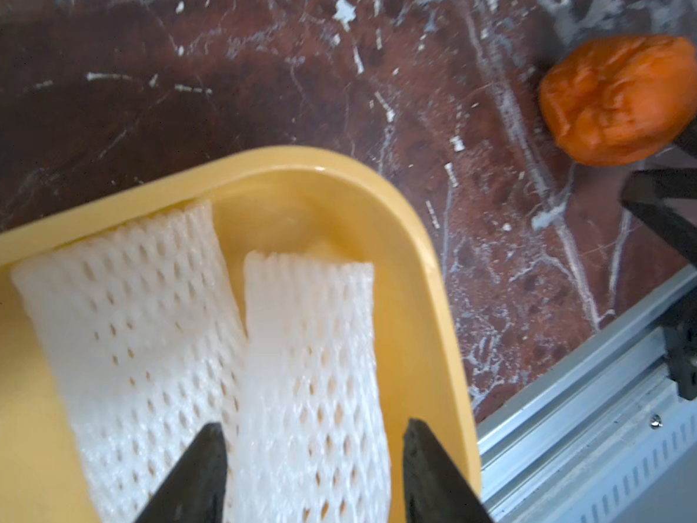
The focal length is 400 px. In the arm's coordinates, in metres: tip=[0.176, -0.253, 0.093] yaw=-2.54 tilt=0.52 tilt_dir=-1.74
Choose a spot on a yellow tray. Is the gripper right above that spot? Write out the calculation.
Yellow tray: at (23, 481)
Spot straight below the gripper: (259, 352)
Offset right in the picture ≈ -0.082 m
Offset up in the picture ≈ -0.045 m
Picture right, in the arm's axes = (cos(yaw), sin(yaw)) = (cos(-2.54), sin(-2.54)) = (-0.824, -0.566)
Picture up, in the arm's axes = (-sin(yaw), cos(yaw)) = (0.566, -0.824)
Move = offset right · picture right + offset up · picture up = -0.082 · (-0.824, -0.566) + (-0.045) · (0.566, -0.824) = (0.042, 0.083) m
Goal = tip + move = (0.176, -0.253) + (0.042, 0.083) = (0.218, -0.170) m
Distance to move = √(0.042² + 0.083²) = 0.093 m
Lined up (within 0.02 m)? 0.093 ≥ 0.02, so no
